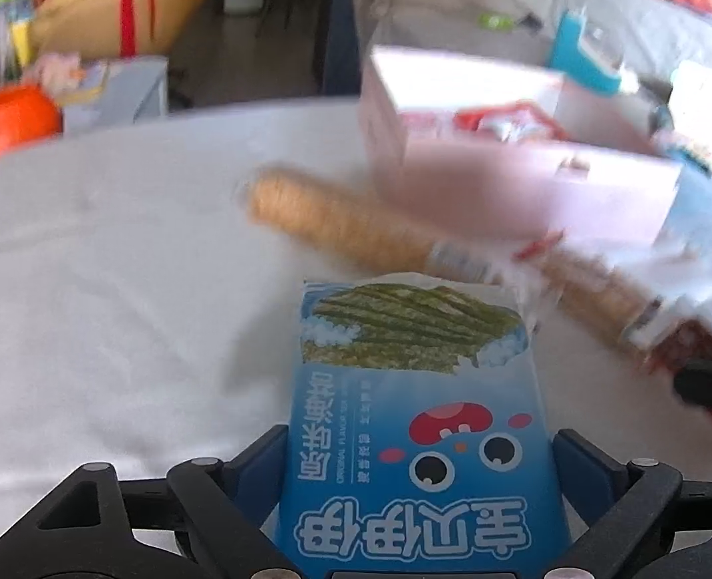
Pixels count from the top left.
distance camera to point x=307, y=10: 3.039 m
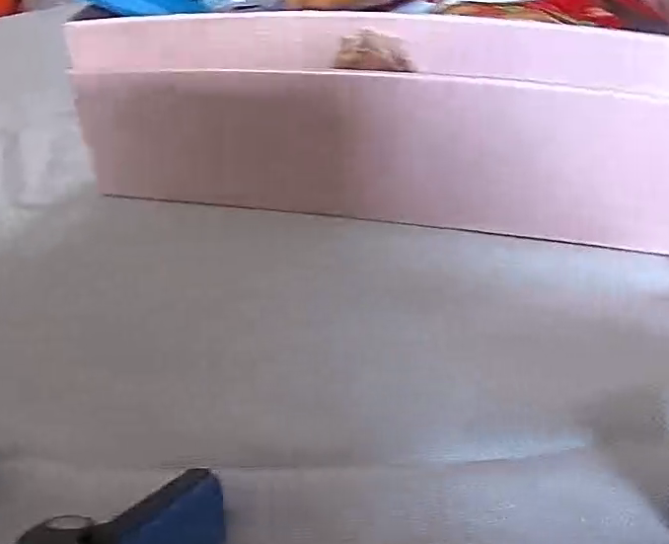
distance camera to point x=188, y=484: 0.128 m
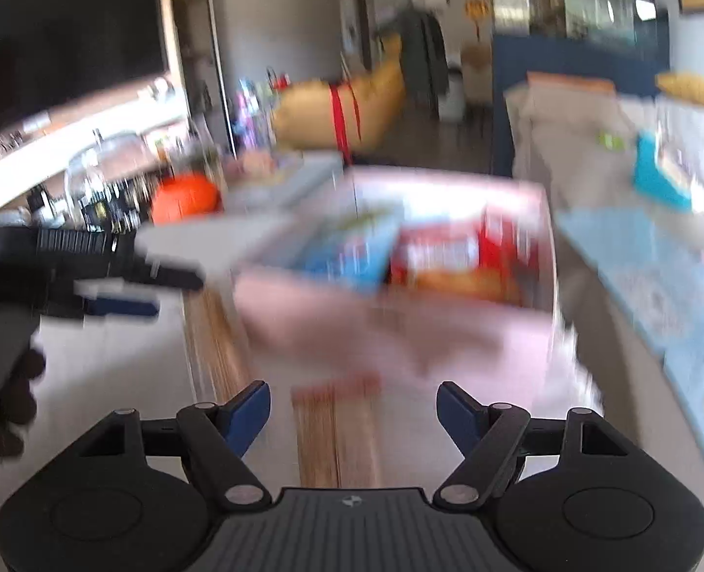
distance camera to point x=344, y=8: 4.284 m
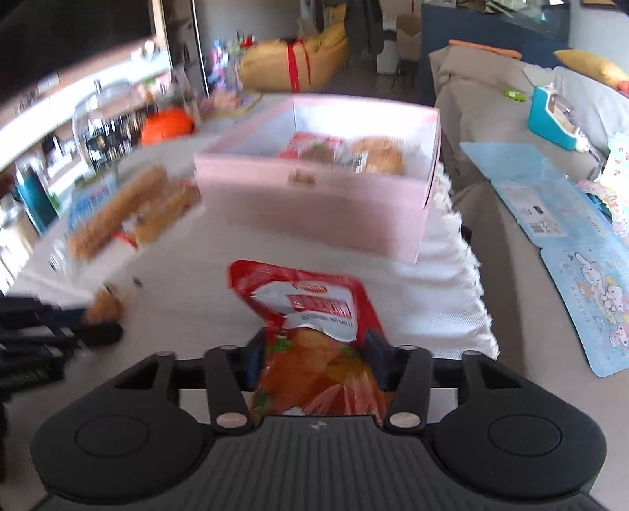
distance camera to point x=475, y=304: 0.184 m
